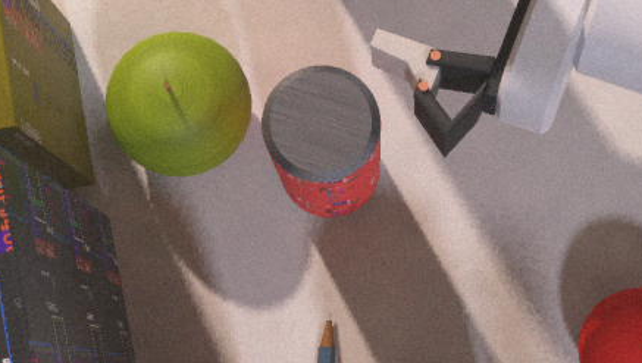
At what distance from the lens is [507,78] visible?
0.585 meters

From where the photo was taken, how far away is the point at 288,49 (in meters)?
0.757

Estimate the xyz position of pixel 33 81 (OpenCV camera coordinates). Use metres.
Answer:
(-0.130, -0.045, 0.637)

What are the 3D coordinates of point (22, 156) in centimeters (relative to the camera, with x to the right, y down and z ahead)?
(-13.7, -1.1, 64.7)

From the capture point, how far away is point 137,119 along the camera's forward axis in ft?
2.262

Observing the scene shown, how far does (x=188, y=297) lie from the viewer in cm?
73.9

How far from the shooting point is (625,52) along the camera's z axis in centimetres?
58.7

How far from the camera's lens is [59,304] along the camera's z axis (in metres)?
0.577

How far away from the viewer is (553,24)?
58.8 centimetres

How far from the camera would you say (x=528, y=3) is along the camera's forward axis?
23.85 inches

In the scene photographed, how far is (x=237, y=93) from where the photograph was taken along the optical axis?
700mm
